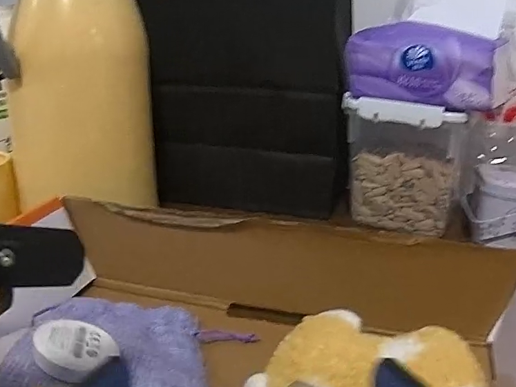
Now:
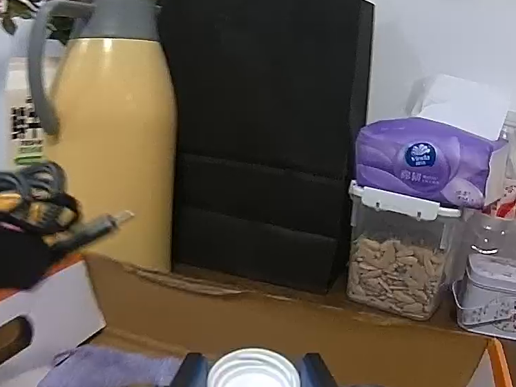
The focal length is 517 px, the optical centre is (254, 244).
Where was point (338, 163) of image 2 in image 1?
[328, 77]
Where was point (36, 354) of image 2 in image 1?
[16, 316]
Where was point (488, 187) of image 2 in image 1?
[494, 87]
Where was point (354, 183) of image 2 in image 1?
[348, 95]
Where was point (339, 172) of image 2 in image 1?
[330, 87]
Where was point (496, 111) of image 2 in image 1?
[494, 7]
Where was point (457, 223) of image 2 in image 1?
[463, 130]
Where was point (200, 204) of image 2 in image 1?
[184, 136]
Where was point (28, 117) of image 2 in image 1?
out of view
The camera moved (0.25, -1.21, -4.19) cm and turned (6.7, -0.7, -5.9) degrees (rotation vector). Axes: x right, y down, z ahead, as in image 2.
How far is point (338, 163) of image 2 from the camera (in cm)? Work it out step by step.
Match in image 1: (328, 77)
Lens distortion: too large to triangulate
Depth ≈ 51.8 cm
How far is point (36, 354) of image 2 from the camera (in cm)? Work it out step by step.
Match in image 1: (16, 316)
Lens distortion: too large to triangulate
Depth ≈ 34.3 cm
